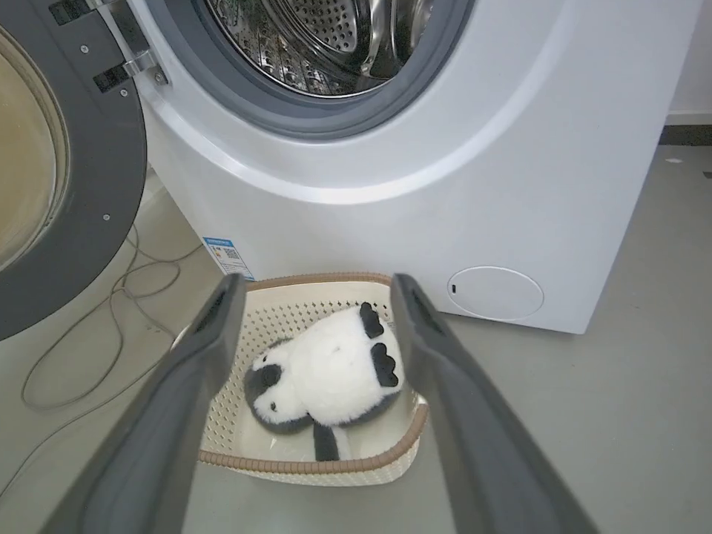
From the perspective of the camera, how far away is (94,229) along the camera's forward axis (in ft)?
1.402

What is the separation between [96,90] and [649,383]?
74.4 centimetres

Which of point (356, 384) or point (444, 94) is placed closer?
point (444, 94)

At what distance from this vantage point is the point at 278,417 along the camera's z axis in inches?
18.01

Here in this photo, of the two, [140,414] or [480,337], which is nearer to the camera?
[140,414]

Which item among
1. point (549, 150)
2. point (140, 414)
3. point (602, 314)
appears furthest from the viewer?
point (602, 314)

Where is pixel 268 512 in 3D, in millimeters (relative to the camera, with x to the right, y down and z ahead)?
(-111, 311, 449)

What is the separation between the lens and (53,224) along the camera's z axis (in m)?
0.386

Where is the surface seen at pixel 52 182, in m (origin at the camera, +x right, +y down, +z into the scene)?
(-0.339, -0.096, 0.363)

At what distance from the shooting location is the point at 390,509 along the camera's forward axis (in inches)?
16.99

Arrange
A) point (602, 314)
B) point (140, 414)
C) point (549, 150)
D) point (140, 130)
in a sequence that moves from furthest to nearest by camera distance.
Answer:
point (602, 314), point (140, 130), point (549, 150), point (140, 414)

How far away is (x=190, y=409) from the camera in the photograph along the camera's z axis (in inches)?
2.65

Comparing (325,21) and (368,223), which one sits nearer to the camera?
(368,223)

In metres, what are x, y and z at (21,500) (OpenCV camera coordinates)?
(-0.525, 0.372, 0.496)

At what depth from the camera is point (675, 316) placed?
0.535 m

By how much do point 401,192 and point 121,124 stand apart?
13.54 inches

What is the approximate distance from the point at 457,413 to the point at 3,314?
55.2 centimetres

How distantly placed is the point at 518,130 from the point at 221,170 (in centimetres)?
36.4

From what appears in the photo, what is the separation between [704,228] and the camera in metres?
0.625

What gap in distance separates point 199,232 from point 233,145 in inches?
8.68

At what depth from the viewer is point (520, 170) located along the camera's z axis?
0.362 meters

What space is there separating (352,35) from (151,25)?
0.403 meters

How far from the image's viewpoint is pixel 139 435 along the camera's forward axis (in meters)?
0.058
